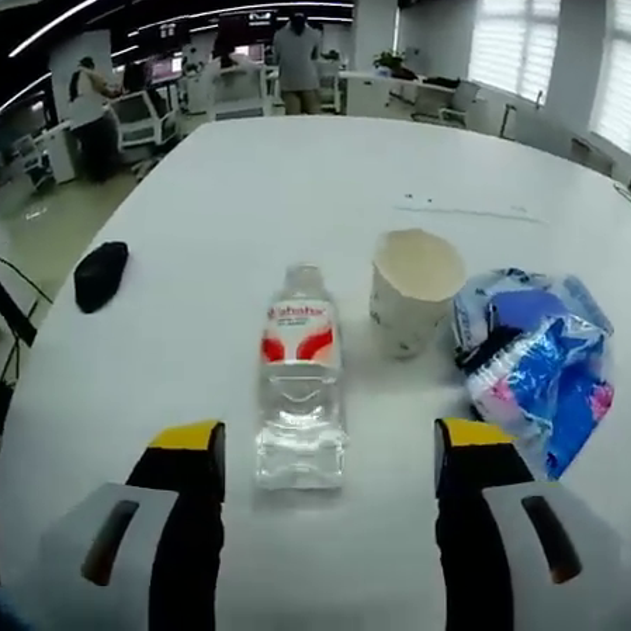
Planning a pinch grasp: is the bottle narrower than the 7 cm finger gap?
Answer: yes
